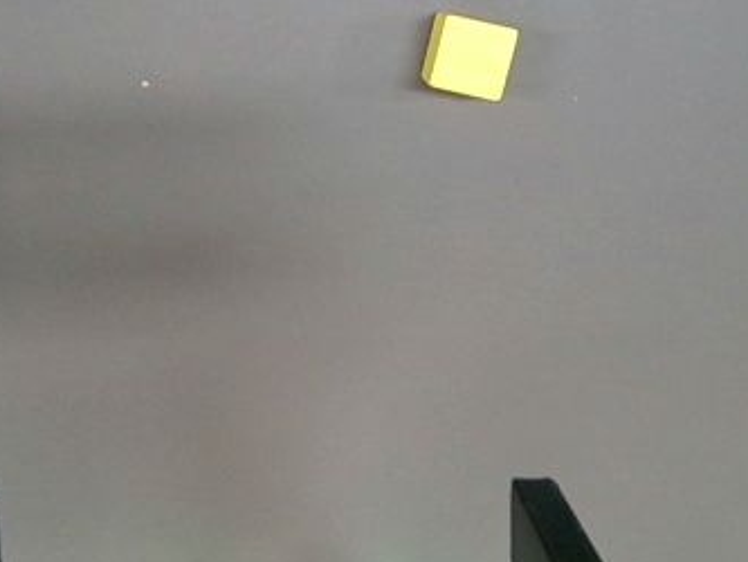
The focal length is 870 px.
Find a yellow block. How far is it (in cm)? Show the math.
Position in the image: (470, 52)
Edge pixels: (430, 47), (508, 66)
Size in pixels = sqrt((508 - 430)**2 + (66 - 47)**2) = 80 px
Physical size ~ 5.3 cm
Depth = focal length * physical size / size in pixels = 870 * 5.3 / 80 = 57.6 cm
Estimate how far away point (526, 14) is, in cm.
61.6
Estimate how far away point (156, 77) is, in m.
0.629
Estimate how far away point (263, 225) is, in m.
0.655
